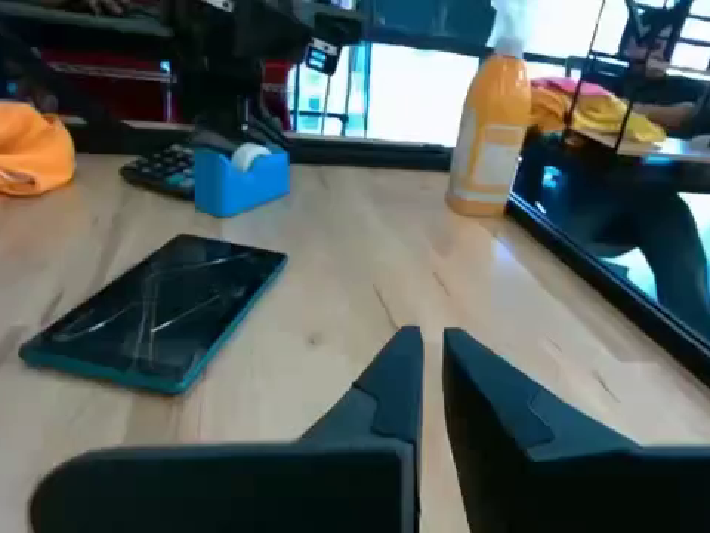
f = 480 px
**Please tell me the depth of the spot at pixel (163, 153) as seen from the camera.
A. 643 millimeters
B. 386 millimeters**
A.

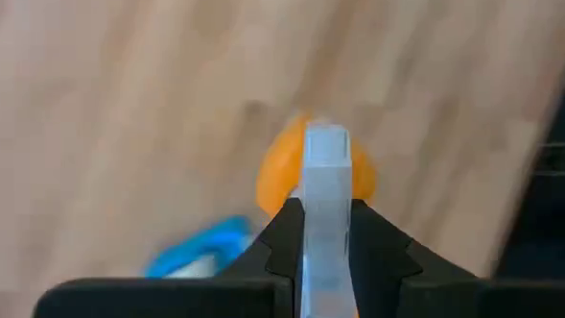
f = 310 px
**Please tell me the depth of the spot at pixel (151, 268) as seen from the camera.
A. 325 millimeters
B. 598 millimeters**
A.

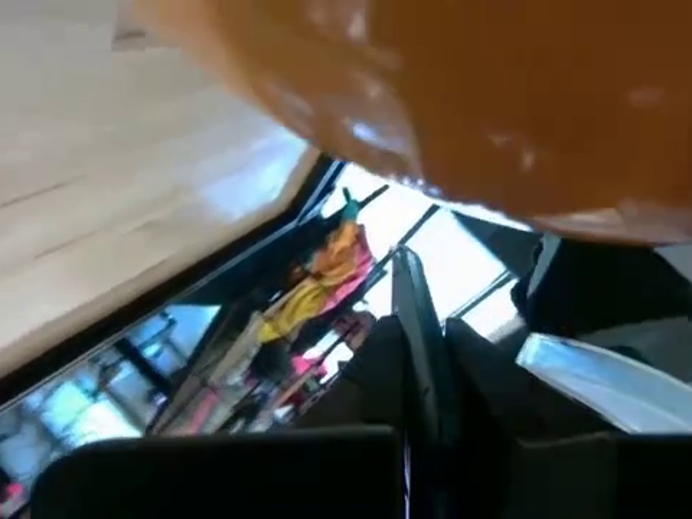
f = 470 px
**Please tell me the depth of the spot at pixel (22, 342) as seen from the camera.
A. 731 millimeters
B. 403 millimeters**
B.

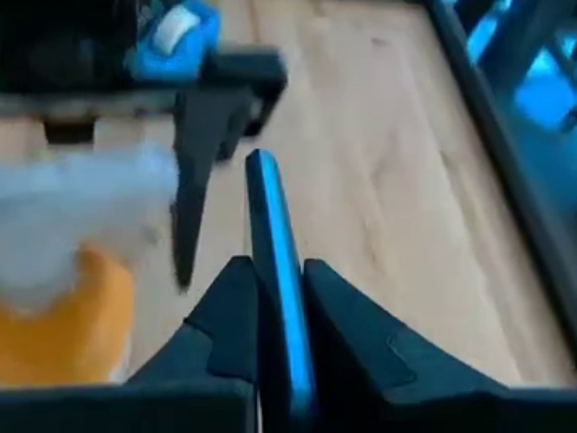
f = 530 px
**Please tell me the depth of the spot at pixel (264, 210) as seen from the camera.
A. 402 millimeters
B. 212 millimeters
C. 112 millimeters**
C.

